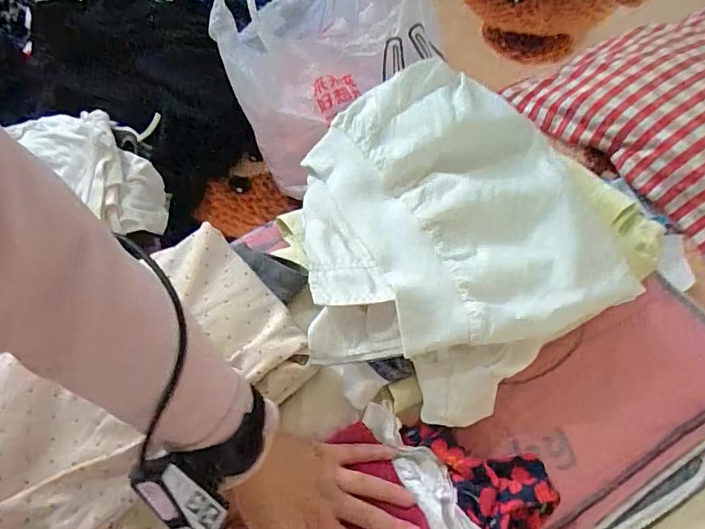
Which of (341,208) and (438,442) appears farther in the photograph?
(341,208)

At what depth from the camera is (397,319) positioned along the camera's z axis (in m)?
0.433

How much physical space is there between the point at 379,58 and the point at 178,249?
0.327 m

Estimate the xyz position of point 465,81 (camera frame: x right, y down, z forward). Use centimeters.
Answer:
(12.0, -19.4, 53.3)

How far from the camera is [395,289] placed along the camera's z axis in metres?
0.427

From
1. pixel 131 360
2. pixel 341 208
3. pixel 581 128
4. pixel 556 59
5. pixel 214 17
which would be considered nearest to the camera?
pixel 131 360

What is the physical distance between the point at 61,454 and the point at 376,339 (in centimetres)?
27.6

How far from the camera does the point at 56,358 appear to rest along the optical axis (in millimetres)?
287

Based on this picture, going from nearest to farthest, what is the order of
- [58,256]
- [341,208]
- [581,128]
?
[58,256] → [341,208] → [581,128]

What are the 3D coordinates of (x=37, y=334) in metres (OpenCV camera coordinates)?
(-0.171, 0.038, 0.272)

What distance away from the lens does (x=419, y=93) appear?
0.511 meters

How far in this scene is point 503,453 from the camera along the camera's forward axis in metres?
0.460

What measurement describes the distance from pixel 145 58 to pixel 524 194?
1.859 ft

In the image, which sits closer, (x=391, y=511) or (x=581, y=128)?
(x=391, y=511)

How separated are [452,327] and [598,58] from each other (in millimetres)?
536

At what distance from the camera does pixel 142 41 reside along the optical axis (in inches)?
28.46

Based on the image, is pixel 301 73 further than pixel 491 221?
Yes

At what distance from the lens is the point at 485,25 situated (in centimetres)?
83.4

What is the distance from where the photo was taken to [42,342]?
0.276m

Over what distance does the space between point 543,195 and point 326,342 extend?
0.780 feet

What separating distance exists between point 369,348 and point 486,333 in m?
0.100

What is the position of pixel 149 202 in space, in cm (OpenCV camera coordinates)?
(-23.2, -7.0, 57.4)

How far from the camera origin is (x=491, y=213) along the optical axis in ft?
1.503
